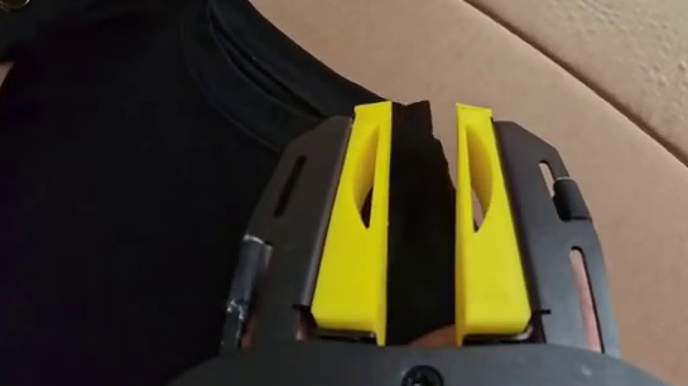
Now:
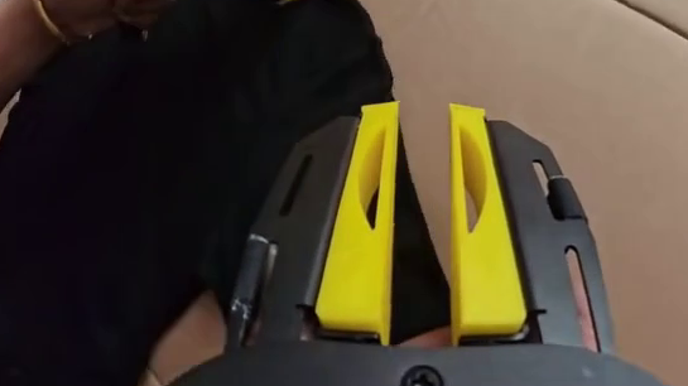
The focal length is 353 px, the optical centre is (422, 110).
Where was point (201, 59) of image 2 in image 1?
[212, 236]
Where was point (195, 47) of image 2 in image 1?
[200, 207]
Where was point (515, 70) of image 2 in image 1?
[653, 324]
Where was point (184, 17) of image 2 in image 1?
[181, 140]
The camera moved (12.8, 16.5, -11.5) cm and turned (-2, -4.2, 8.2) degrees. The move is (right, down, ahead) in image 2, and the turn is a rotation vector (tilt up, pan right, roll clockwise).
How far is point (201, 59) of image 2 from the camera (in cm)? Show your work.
Match in image 1: (212, 236)
Lens distortion: too large to triangulate
Depth: about 35.7 cm
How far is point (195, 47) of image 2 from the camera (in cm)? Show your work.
Match in image 1: (200, 207)
Lens distortion: too large to triangulate
Depth: about 36.6 cm
